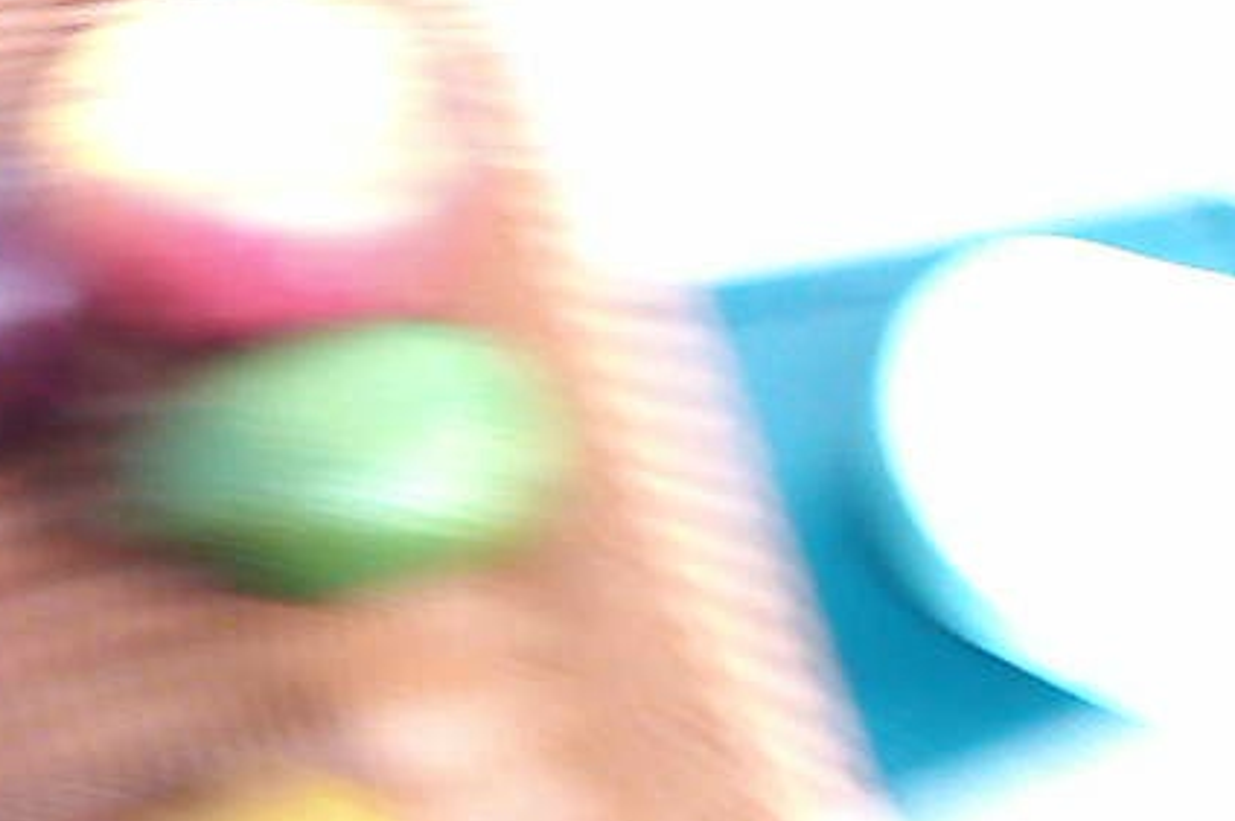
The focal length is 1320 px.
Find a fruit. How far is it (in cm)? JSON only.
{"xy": [324, 464], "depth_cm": 26.8}
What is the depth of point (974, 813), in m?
0.348
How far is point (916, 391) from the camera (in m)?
0.350
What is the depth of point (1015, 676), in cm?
36.6
